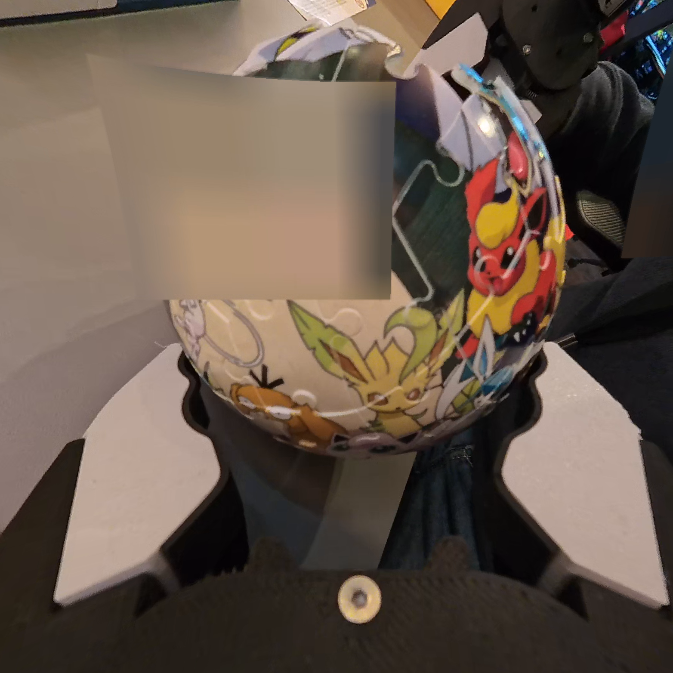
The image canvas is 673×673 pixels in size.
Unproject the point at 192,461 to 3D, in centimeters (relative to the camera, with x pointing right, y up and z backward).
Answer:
(-3.0, -2.7, -7.5)

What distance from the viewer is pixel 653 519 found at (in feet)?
0.185

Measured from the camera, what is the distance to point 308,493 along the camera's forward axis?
0.161m

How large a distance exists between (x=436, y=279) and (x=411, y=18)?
1.724ft

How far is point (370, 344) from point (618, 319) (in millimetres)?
240

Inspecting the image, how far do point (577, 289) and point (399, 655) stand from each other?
13.29 inches

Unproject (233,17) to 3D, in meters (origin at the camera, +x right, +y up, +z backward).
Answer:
(-0.070, 0.220, -0.264)

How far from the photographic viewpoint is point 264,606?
0.153 feet

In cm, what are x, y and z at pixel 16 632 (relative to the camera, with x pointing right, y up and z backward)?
(-4.5, -4.2, -5.0)

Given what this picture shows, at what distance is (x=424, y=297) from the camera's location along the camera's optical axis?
7.1cm

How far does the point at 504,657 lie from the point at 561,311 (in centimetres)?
30.5

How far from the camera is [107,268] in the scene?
15.8cm

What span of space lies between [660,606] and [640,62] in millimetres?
5766

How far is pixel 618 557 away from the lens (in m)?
0.052

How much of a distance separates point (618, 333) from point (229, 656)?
0.911ft

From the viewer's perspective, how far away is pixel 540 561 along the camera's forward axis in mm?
55

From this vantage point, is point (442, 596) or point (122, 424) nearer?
point (442, 596)

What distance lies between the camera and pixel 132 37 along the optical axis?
212mm

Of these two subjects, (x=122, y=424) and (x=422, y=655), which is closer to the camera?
(x=422, y=655)

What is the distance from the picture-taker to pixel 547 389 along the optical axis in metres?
0.089
